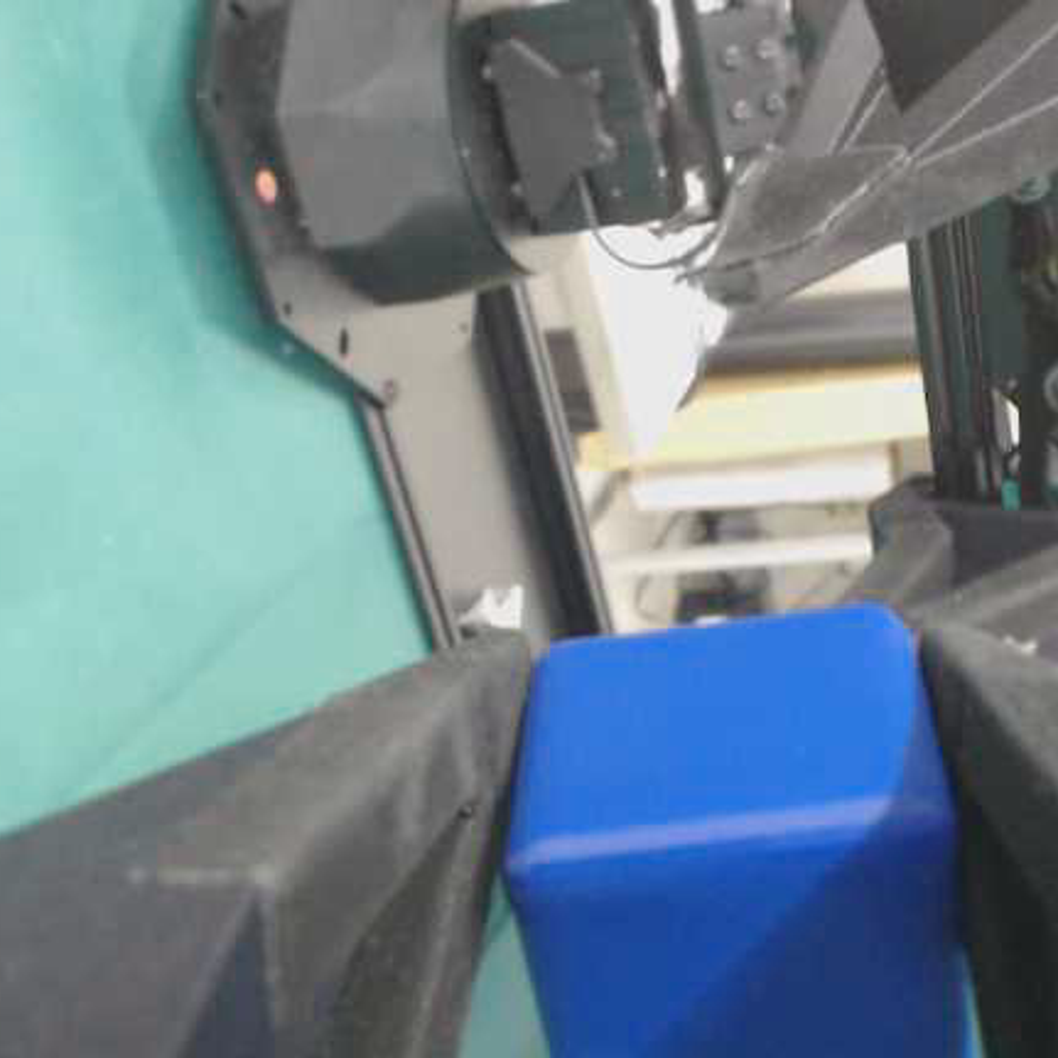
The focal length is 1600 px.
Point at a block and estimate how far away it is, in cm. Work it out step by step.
Location: (735, 875)
Endpoints: (513, 908), (954, 855)
Size in the image = sqrt((954 - 513)^2 + (908 - 855)^2) = 444 px
Physical size: about 3.7 cm
Depth = focal length * physical size / size in the image = 1600 * 3.7 / 444 = 13.3 cm
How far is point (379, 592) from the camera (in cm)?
66.9
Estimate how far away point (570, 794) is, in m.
0.138
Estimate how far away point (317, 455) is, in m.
0.626
